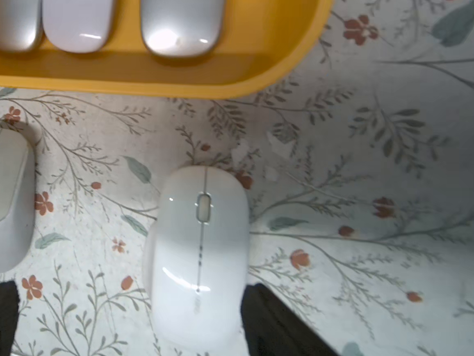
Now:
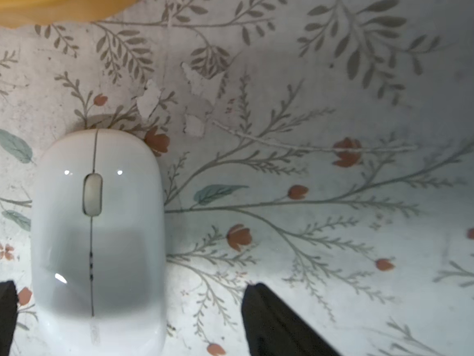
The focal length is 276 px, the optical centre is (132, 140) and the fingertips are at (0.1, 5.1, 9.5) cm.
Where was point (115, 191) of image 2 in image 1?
[218, 209]
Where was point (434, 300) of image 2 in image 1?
[455, 332]
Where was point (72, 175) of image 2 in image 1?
[189, 193]
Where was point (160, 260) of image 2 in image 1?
[246, 262]
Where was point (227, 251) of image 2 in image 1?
[290, 268]
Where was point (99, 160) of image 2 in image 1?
[209, 185]
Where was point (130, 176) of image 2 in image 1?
[228, 200]
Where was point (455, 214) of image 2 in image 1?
[468, 265]
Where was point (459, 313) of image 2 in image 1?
out of view
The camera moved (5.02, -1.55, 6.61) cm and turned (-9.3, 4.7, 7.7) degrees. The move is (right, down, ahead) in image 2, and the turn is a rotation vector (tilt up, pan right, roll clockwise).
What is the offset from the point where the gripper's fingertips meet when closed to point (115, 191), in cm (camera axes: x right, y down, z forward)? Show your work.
Same point in image 1: (218, 209)
Lens distortion: small
With the camera's turn undone = (218, 209) rotated by (9.3, -4.7, -7.7) degrees = (197, 152)
Shift in x = 197 − 115 = 82 px
Pixels from centre = 197 − 132 = 65 px
Depth = (focal length × move right − pixels from centre × move ahead) ÷ shift = (276 × 5.02 − 65 × 6.61) ÷ 82 = (1385.52 − 429.65) ÷ 82 = 955.87 ÷ 82 = 11.7 cm
Right of the camera ≈ -0.7 cm
Down from the camera ≈ 2.0 cm
From the fingertips = (right, down, depth) − fingertips = (-0.7, 2.0, 11.7) − (0.1, 5.1, 9.5) = (-0.8, -3.1, 2.2) cm
Between the fingers? no
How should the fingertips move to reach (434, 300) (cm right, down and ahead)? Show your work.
Same point in image 1: (455, 332)
Lens distortion: small, but non-square pixels can throw off triangulation
Estimated depth ≈ 12.2 cm
Right of the camera ≈ 13.4 cm
Down from the camera ≈ 6.6 cm
From the fingertips = (right, down, depth) − fingertips = (13.4, 6.6, 12.2) − (0.1, 5.1, 9.5) = (13.3, 1.5, 2.7) cm
Between the fingers? no
